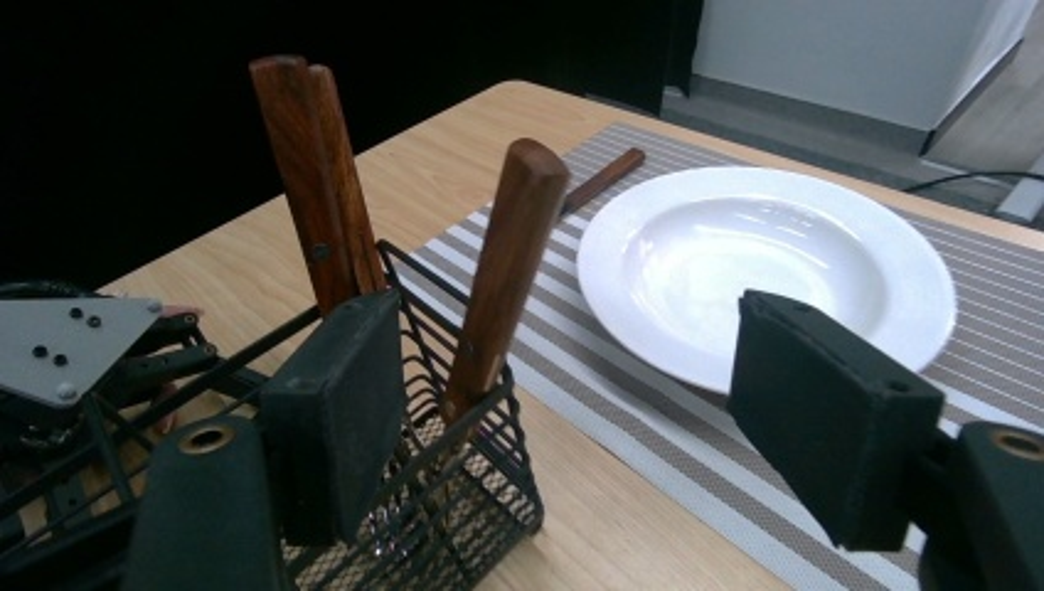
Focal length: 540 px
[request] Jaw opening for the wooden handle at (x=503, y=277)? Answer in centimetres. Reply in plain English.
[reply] That'd be about 1.5 cm.
